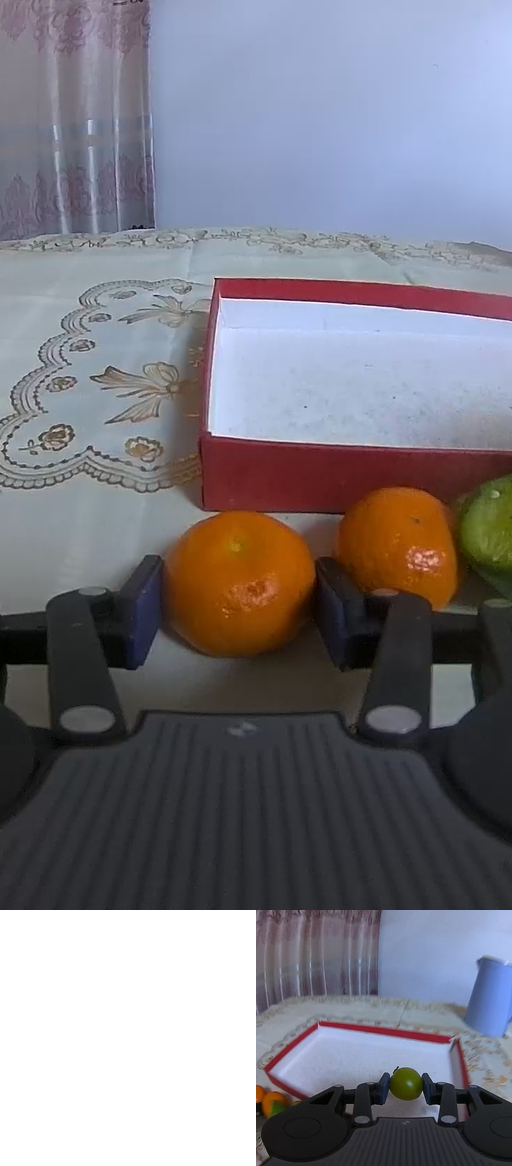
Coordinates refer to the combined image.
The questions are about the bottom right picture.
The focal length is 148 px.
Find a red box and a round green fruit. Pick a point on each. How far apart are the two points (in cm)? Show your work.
Red box: at (375, 1030), depth ≈ 30.4 cm
Round green fruit: at (406, 1083), depth ≈ 12.1 cm
Difference across the image ≈ 8.6 cm
Depth difference = 30.4 - 12.1 = 18.3 cm
Total distance = √(difference across the image² + depth difference²) = √(8.6² + 18.3²) = 20.2 cm
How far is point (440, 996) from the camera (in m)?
1.08
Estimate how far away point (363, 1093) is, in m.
0.08
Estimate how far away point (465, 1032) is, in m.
0.40
